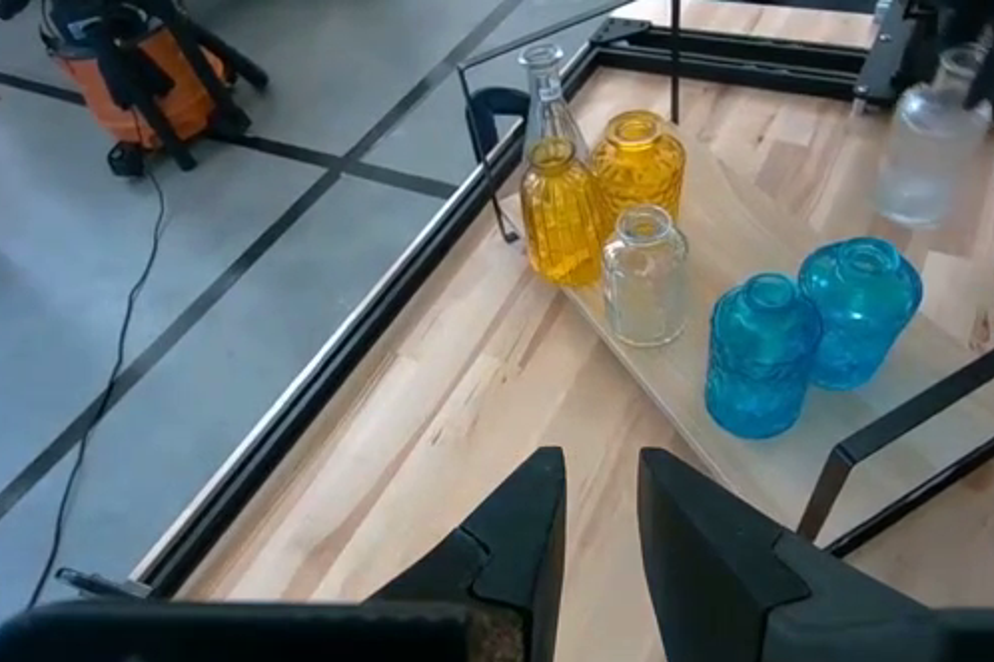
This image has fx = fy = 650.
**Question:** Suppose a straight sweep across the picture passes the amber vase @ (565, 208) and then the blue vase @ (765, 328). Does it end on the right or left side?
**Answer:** right

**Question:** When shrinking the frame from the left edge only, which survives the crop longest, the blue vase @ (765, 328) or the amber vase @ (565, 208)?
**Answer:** the blue vase

